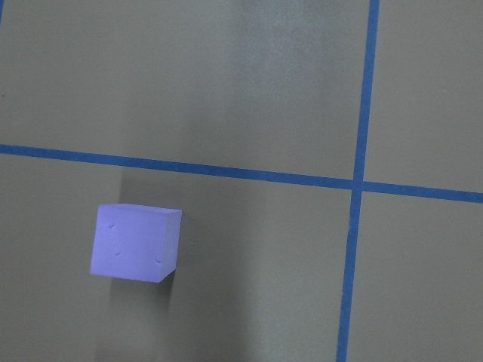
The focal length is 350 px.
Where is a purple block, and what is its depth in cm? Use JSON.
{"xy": [136, 237], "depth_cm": 29.8}
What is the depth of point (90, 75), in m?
0.367
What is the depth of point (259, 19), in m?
0.360
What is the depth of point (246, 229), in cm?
35.2
